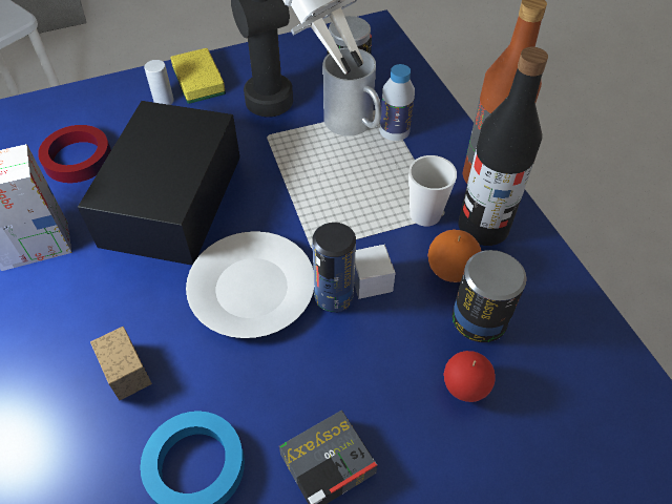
How much is the distance from the bottle seen at (x=504, y=155) to the box seen at (x=328, y=459)? Roughly is fine. Write numbers in words.
forty-two centimetres

How much farther from the camera is the spot at pixel (x=185, y=48) than the box seen at (x=328, y=459)? Roughly is fine. Write numbers in words.
one hundred seventy-eight centimetres

Camera distance of the bottle seen at (x=504, y=155)? Roughly is fine. Write numbers in words.
seventy-nine centimetres

Camera distance of the can seen at (x=334, y=266)? Roughly is fine. Write numbers in words.
seventy-eight centimetres

